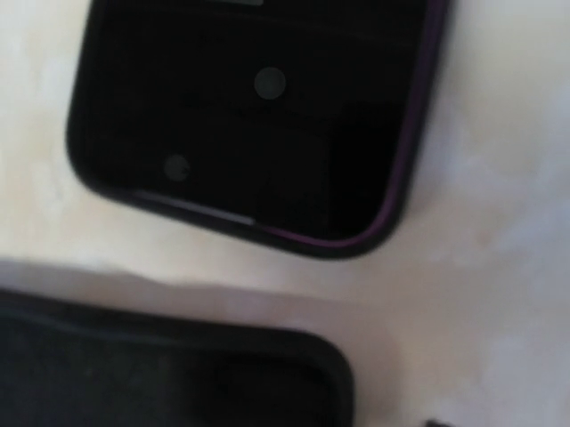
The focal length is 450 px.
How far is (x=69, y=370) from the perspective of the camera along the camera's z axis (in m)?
0.112

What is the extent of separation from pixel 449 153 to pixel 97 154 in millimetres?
76

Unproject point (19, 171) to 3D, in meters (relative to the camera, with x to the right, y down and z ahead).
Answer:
(-0.071, -0.012, 0.112)

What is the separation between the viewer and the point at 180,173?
93 mm

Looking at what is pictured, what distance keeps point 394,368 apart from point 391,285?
0.066 feet

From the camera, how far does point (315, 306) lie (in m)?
0.101

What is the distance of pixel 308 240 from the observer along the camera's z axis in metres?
0.089

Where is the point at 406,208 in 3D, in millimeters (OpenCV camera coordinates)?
(27, -1, 94)

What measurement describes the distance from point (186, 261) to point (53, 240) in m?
0.039

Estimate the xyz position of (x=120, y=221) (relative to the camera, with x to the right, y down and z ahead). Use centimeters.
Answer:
(-3.9, 0.2, 10.8)

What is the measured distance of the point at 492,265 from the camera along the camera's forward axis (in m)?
0.092

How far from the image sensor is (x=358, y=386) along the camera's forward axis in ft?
0.332

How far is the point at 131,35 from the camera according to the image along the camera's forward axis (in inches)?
3.60

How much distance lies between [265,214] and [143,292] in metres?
0.041

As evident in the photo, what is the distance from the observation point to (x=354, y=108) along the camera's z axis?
0.084 m

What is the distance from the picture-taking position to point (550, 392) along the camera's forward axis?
3.64 inches

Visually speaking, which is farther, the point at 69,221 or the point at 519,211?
the point at 69,221

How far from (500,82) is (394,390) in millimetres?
72

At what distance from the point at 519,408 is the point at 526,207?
0.048 metres
